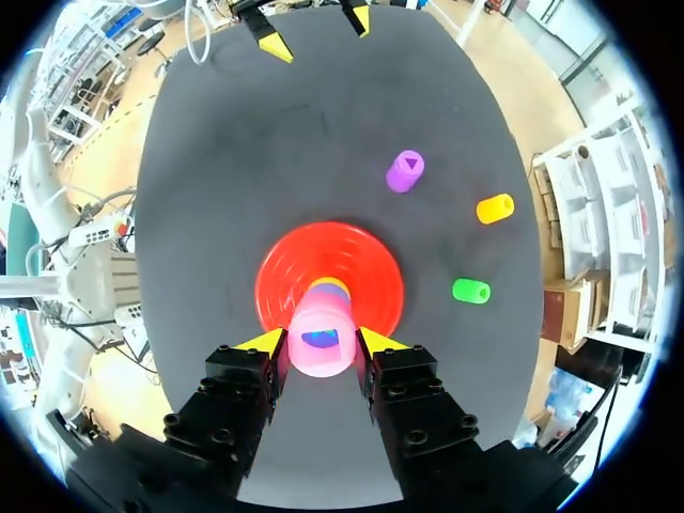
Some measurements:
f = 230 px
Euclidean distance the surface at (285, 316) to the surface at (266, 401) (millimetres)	169
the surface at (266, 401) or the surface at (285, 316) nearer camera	surface at (266, 401)
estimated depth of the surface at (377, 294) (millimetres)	237
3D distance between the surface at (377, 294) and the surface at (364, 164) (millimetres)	157
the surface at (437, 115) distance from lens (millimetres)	259
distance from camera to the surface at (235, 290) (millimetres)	270
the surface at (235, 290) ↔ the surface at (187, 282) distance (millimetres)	82
